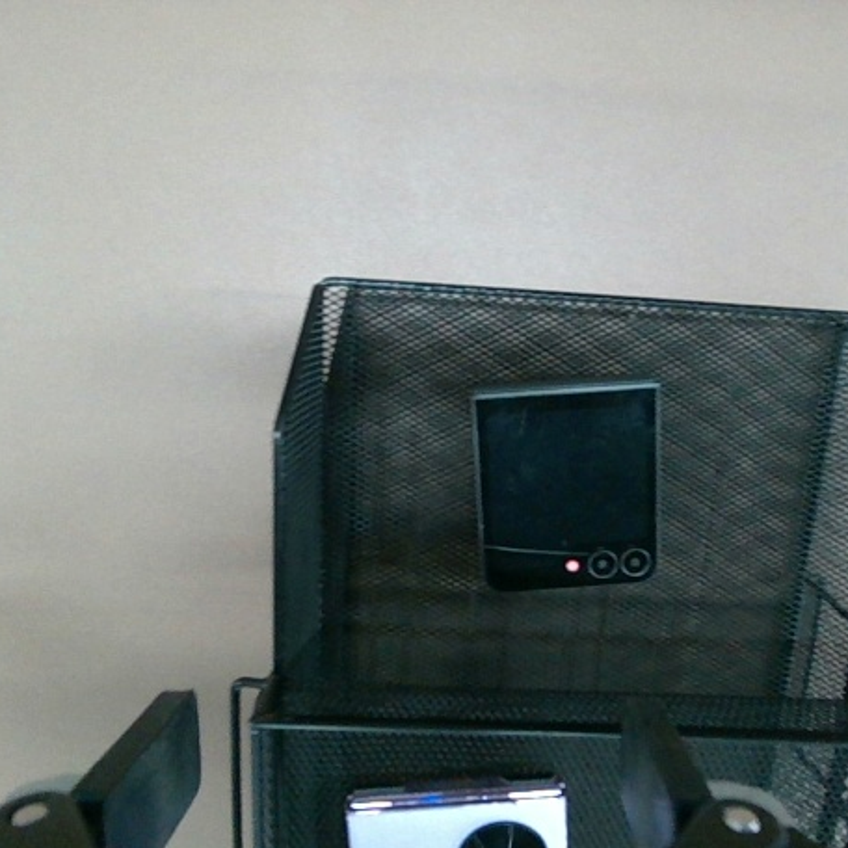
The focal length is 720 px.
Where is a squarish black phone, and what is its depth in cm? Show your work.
Pixel: (571, 484)
Opposite edges: (565, 390), (576, 586)
Span in pixels = √((576 - 565)² + (586 - 390)²) = 196 px
Real span ≈ 8.0 cm
Distance from the camera = focal length · real span / span in pixels = 720 · 8.0 / 196 = 29.4 cm
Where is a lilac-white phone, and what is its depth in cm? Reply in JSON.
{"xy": [460, 841], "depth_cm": 24.2}
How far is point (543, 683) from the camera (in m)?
0.39
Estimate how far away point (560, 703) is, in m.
0.23
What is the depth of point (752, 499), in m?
0.37
